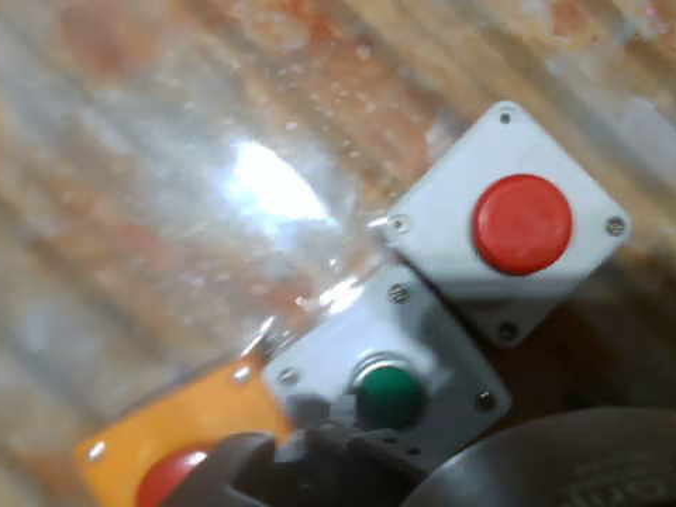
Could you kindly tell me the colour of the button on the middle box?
Dark green
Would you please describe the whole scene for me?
Three push-button boxes sit close together on a streaky, mottled surface, with a bright glare beside them. Parts of what looks like a gripper cover the bottom edge of the view and partly hide two of the boxes.
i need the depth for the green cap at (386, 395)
23.0 cm
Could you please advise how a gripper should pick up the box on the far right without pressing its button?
Grip it by opposite sides of its square housing and keep the fingers clear of the button on top.
